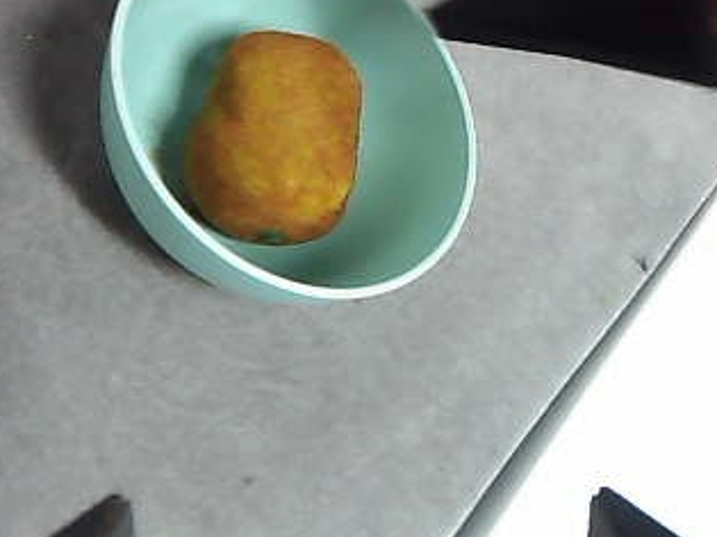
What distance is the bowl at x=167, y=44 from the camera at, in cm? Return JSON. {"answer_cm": 33.2}
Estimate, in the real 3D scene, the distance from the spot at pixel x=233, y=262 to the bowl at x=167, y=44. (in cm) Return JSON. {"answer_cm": 9.5}
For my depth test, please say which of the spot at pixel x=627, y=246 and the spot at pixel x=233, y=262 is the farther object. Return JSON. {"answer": "spot at pixel x=627, y=246"}
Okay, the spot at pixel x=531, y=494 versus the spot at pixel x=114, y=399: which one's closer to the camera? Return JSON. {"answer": "spot at pixel x=114, y=399"}
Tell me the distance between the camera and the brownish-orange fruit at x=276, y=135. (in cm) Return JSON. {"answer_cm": 30.7}
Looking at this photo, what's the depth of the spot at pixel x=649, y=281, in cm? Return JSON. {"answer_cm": 44.2}
